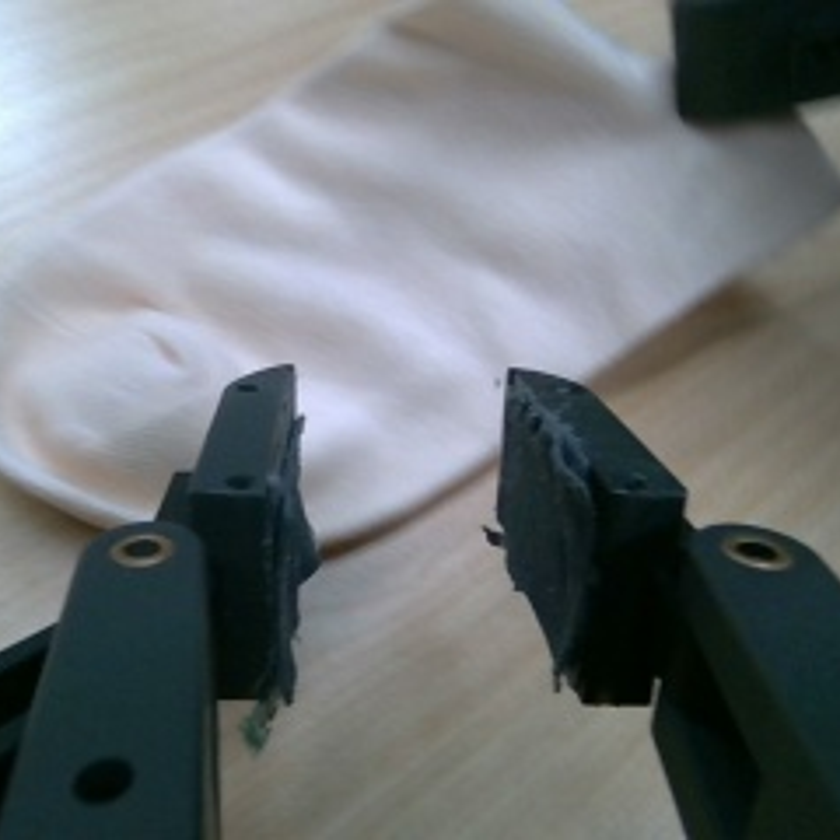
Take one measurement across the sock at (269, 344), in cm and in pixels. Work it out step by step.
Physical size: about 14.3 cm
Endpoints: (35, 492), (669, 92)
Size in pixels = sqrt((669 - 35)^2 + (492 - 92)^2) = 750 px
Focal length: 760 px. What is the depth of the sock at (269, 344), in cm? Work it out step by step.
Distance = focal length * physical size / size in pixels = 760 * 14.3 / 750 = 14.5 cm
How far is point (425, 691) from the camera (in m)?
0.12
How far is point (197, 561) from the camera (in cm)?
6.8
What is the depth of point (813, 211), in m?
0.16
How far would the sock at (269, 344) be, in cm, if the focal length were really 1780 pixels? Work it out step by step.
Distance = focal length * physical size / size in pixels = 1780 * 14.3 / 750 = 33.9 cm
